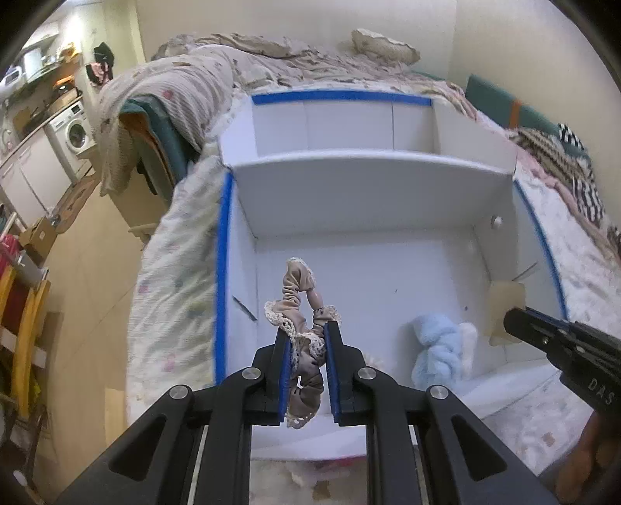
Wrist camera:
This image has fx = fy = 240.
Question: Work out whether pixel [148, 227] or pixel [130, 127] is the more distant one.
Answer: pixel [148, 227]

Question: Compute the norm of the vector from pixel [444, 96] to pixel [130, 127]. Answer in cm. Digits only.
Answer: 110.5

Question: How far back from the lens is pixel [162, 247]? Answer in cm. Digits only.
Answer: 30.2

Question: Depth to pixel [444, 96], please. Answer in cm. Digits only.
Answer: 71.0

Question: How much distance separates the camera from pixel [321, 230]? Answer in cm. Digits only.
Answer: 29.8

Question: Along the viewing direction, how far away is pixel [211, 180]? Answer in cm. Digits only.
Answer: 39.6

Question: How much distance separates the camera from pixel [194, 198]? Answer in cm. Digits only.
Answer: 36.3

